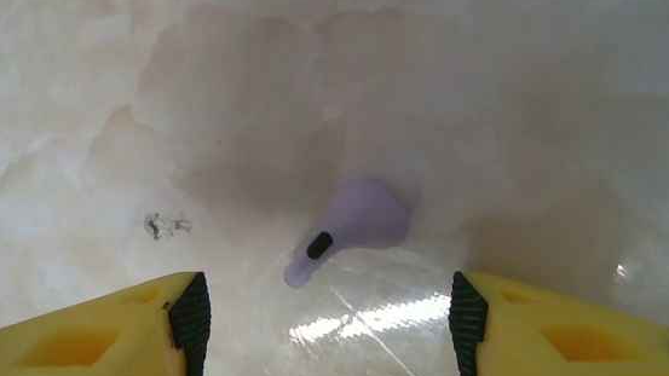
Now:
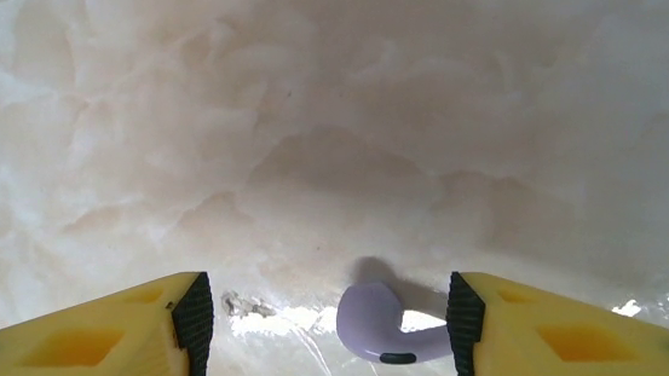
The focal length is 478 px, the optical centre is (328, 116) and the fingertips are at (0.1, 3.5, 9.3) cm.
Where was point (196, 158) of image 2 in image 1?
[88, 80]
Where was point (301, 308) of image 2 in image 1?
[219, 212]
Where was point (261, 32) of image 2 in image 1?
out of view
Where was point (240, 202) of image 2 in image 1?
[137, 113]
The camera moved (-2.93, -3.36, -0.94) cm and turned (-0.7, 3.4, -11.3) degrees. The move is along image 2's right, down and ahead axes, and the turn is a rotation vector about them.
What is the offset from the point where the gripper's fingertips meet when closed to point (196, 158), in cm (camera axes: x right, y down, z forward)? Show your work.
In image 1: (88, 80)
Lens distortion: small
With the camera's turn undone = (88, 80) rotated by (0.7, -3.4, 11.3) degrees = (64, 22)
Shift in y = 22 - 158 = -136 px
Pixels from centre = 22 - 116 = -94 px
Depth = (focal length * move down - pixels from centre * move ahead) / shift = (478 * (-3.36) - (-94) * (-0.94)) / (-136) = (-1606.08 - 88.36) / (-136) = -1694.44 / (-136) = 12.5 cm
Right of the camera = (x - centre x) * depth / focal length = (196 - 328) * 12.5 / 478 = -3.5 cm
Down from the camera = (y - centre y) * depth / focal length = (158 - 116) * 12.5 / 478 = 1.1 cm
From the fingertips = (right, down, depth) - fingertips = (-3.5, 1.1, 12.5) - (0.1, 3.5, 9.3) = (-3.6, -2.4, 3.2) cm
Between the fingers? no
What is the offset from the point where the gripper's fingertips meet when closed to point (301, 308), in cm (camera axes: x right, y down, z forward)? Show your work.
In image 1: (219, 212)
Lens distortion: small
With the camera's turn undone = (219, 212) rotated by (0.7, -3.4, 11.3) degrees = (173, 181)
Shift in x = 173 - 301 = -128 px
Pixels from centre = 173 - 328 = -155 px
Depth = (focal length * move right - pixels from centre * move ahead) / shift = (478 * (-2.93) - (-155) * (-0.94)) / (-128) = (-1400.54 - 145.7) / (-128) = -1546.24 / (-128) = 12.1 cm
Right of the camera = (x - centre x) * depth / focal length = (301 - 328) * 12.1 / 478 = -0.7 cm
Down from the camera = (y - centre y) * depth / focal length = (308 - 116) * 12.1 / 478 = 4.9 cm
From the fingertips = (right, down, depth) - fingertips = (-0.7, 4.9, 12.1) - (0.1, 3.5, 9.3) = (-0.8, 1.4, 2.8) cm
Between the fingers? no
